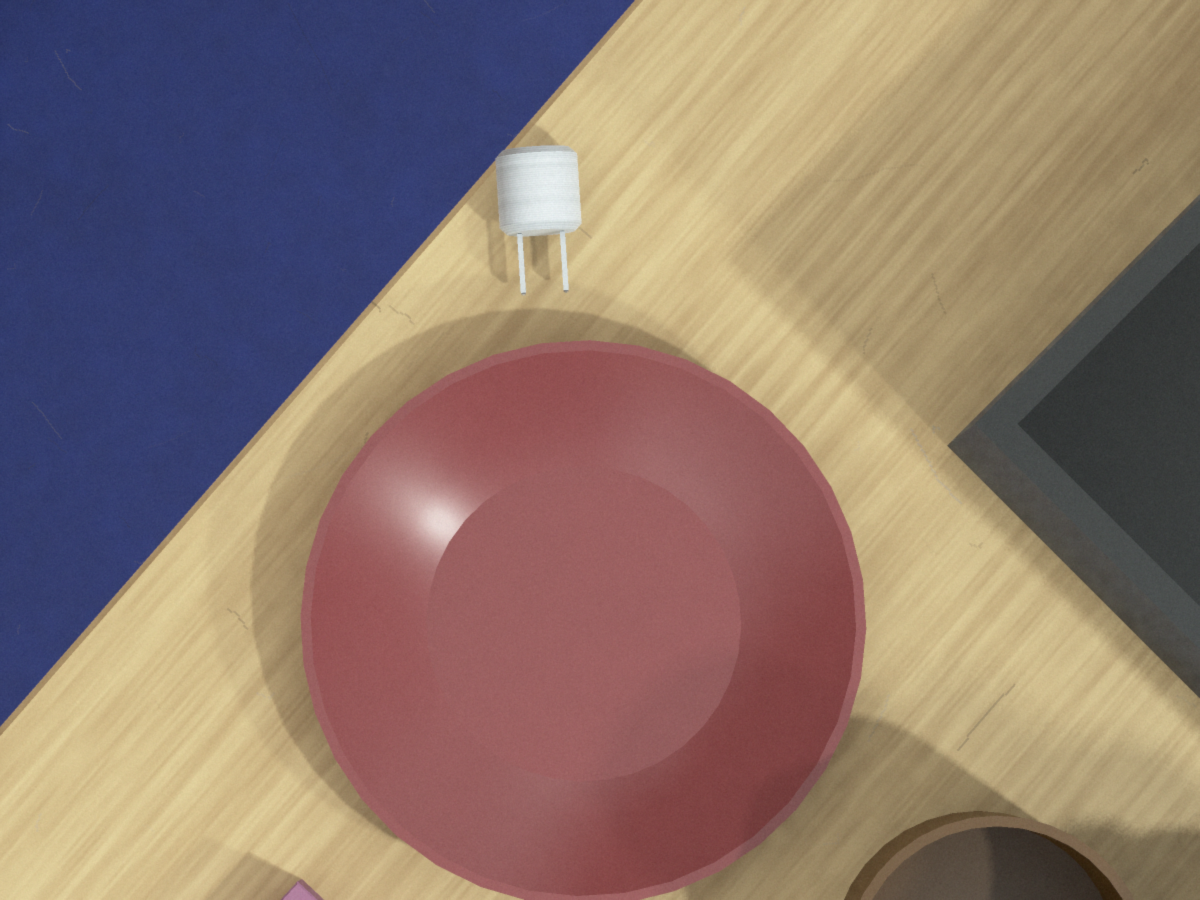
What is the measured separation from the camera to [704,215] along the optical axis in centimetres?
161.3

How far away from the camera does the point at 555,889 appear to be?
157.9 cm

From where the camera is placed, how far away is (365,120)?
2.48m

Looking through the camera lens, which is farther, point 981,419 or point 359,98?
point 359,98

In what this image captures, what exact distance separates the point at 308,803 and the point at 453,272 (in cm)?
16.4

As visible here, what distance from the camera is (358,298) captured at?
8.110ft

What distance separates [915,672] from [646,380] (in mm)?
120

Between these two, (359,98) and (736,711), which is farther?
(359,98)

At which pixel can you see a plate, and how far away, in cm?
(583, 622), 160.3 cm

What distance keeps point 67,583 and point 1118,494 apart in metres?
0.95

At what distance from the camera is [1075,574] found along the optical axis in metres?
1.61

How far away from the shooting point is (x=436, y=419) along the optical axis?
62.58 inches

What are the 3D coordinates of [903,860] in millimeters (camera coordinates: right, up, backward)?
(86, -116, -1526)

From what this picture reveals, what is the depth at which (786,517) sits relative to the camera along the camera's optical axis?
159.3 centimetres

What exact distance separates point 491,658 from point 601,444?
72 mm

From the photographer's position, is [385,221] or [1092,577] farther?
[385,221]

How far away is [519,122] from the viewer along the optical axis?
2.48 m

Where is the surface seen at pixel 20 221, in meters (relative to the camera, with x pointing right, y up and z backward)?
(-0.266, 0.105, -2.474)
